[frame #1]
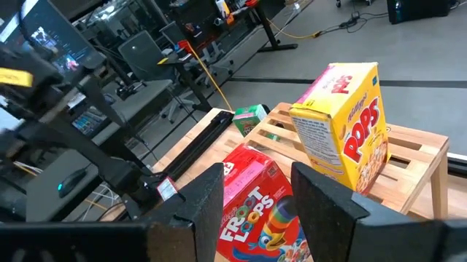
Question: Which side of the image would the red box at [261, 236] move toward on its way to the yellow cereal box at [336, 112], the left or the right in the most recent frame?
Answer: right

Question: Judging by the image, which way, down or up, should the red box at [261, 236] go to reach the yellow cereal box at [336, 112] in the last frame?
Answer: up

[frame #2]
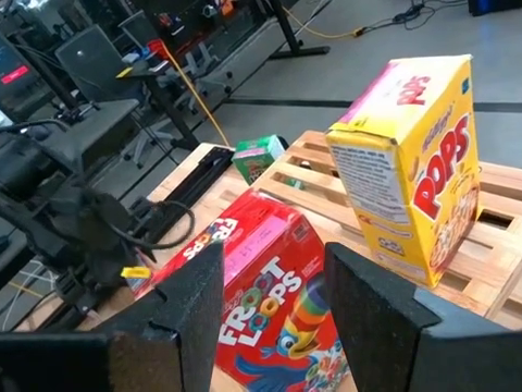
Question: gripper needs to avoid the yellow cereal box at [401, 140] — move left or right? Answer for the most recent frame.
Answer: left

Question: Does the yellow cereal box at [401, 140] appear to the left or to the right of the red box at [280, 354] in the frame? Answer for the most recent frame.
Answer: right

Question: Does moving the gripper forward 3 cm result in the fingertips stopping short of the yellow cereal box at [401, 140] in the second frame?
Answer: yep

